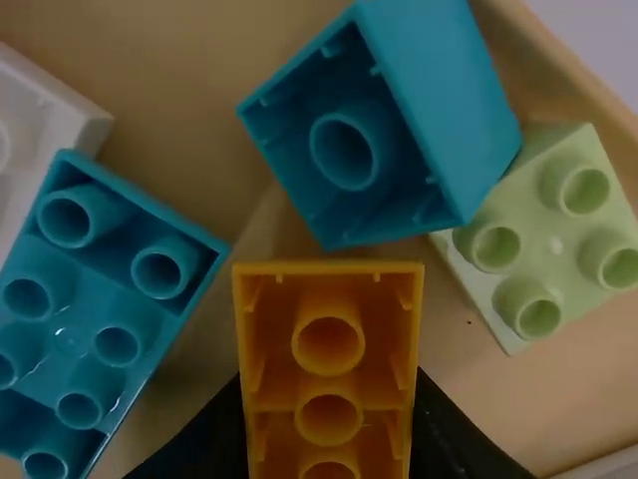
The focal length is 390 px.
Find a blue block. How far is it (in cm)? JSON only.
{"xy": [349, 140], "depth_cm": 6.3}
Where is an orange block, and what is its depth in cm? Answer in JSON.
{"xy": [329, 370], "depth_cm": 6.9}
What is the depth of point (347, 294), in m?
0.072
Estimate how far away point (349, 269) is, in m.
0.068
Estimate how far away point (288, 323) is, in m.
0.076
